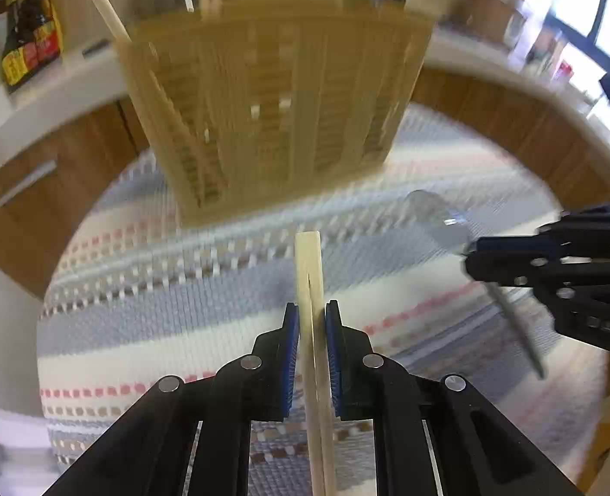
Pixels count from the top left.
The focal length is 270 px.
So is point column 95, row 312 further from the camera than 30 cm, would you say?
no
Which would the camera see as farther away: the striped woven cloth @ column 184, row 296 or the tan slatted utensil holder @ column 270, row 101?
Of the pair the striped woven cloth @ column 184, row 296 and the tan slatted utensil holder @ column 270, row 101, the one farther out is the striped woven cloth.
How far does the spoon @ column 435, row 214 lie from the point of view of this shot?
The distance between the lens and the spoon @ column 435, row 214 is 14.6 cm.
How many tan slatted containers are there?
Just one
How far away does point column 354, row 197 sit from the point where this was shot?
Relative to the camera, point column 354, row 197 sits at a depth of 20.8 cm.
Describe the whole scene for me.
A black gripper holds pale wooden chopsticks over a surface covered with a striped woven cloth. A tan slatted container stands at the far side, and a spoon is near another black gripper on the right. Behind them are a curved pale counter with wooden cabinets, some bottles at the upper left and a bright window at the upper right.
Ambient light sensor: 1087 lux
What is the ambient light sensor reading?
The ambient light sensor reads 1087 lux.
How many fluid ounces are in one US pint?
16 fluid ounces
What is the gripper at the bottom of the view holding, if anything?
It is holding a pair of pale wooden chopsticks between its two black fingers.
